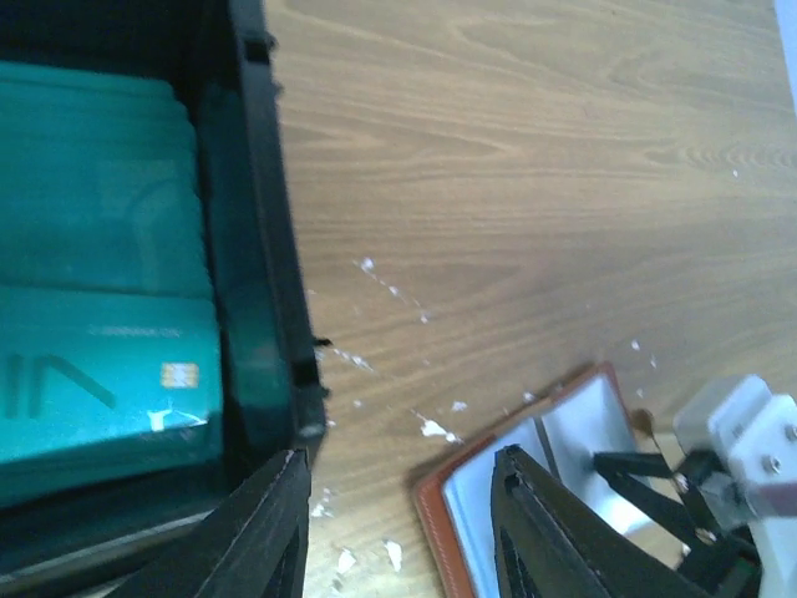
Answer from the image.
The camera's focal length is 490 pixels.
Q: With x growing to the right, is centre_x minus the black bin at 268,249's x greater than zero?
[A] no
[B] yes
A: B
Q: Which way, right or left, is the wrong direction to pan the camera to centre the black bin at 268,249?
[A] left
[B] right
A: B
